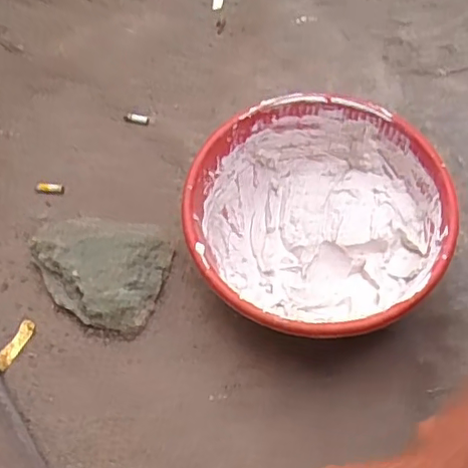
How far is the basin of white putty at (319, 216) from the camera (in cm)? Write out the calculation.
Edge pixels: (181, 216), (458, 216)
Real span ≈ 28.4 cm
Span in the image = 458 − 181 = 277 px
Focal length ≈ 590 px
Distance = focal length × real span ÷ span in the image = 590 × 28.4 ÷ 277 = 60.5 cm
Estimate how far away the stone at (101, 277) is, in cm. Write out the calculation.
Edge pixels: (30, 251), (174, 251)
Real span ≈ 14.6 cm
Span in the image = 174 − 30 = 144 px
Distance = focal length × real span ÷ span in the image = 590 × 14.6 ÷ 144 = 59.8 cm
